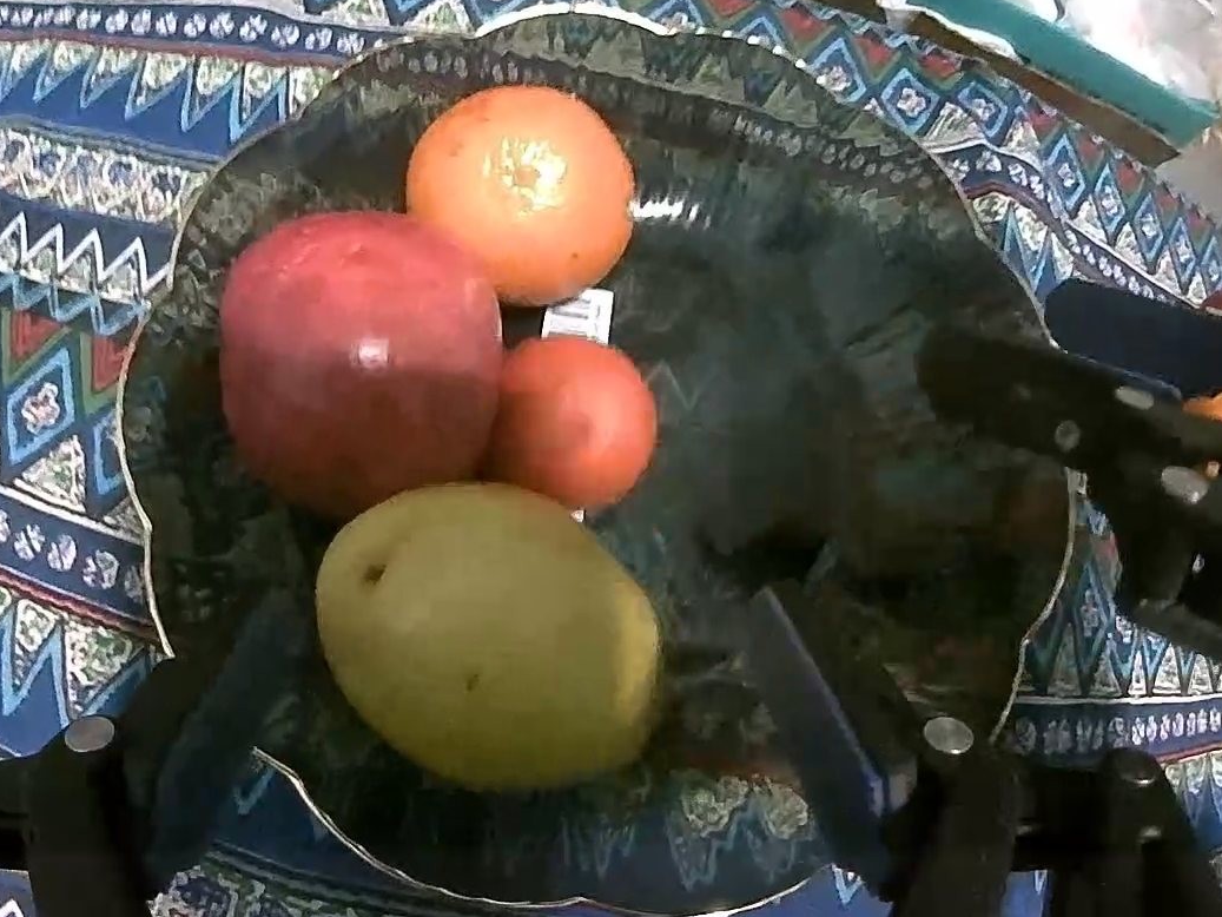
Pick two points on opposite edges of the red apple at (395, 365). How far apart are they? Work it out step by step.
True size ≈ 6.1 cm
Edges: (220, 365), (501, 365)
Apparent size = 501 − 220 = 281 px
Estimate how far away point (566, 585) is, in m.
0.12
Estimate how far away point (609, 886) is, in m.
0.12
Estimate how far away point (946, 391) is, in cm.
11.9
